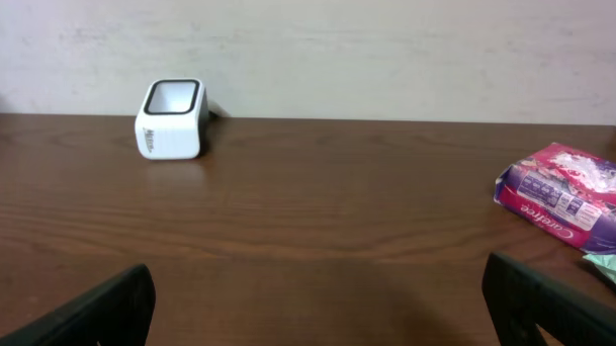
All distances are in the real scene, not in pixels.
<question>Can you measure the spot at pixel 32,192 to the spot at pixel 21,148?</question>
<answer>155 mm</answer>
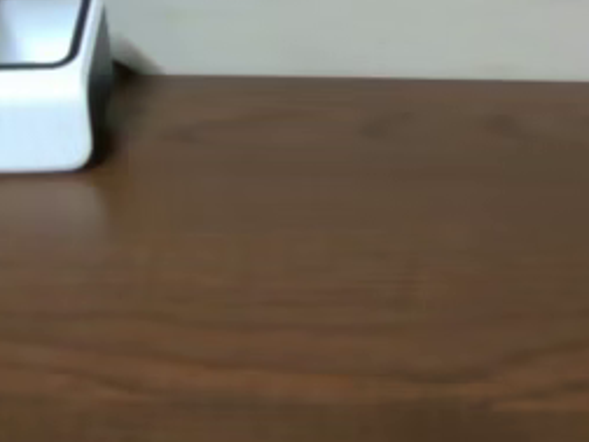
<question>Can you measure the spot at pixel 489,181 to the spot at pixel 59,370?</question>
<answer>275 mm</answer>
